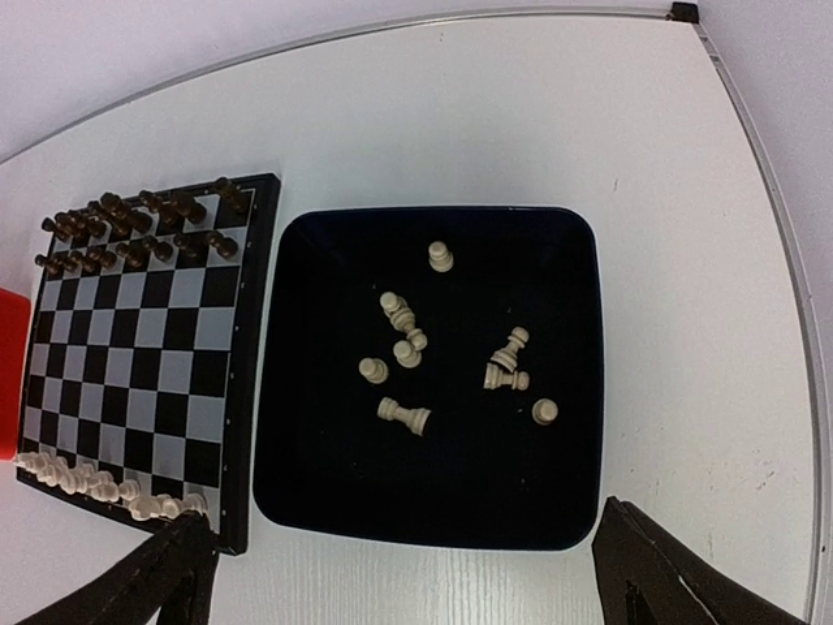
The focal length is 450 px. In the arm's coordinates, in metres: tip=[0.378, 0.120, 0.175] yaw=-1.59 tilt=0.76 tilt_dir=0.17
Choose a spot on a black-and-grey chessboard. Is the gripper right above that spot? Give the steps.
Black-and-grey chessboard: at (139, 389)
Spot straight below the gripper: (457, 477)
Offset right in the image: about -0.238 m
Offset up in the image: about 0.055 m
Image right, in the arm's axes = (cos(yaw), sin(yaw)) = (cos(-1.59), sin(-1.59)) = (-0.019, -1.000)
Image up, in the arm's axes = (-sin(yaw), cos(yaw)) = (1.000, -0.019)
Move = offset right * image right + offset up * image up = -0.238 * (-0.019, -1.000) + 0.055 * (1.000, -0.019) = (0.060, 0.237) m
New position = tip + move = (0.378, 0.120) + (0.060, 0.237) = (0.438, 0.357) m
Distance to move = sqrt(0.060^2 + 0.237^2) = 0.244 m
Lined up (within 0.02 m)? 0.244 >= 0.02, so no
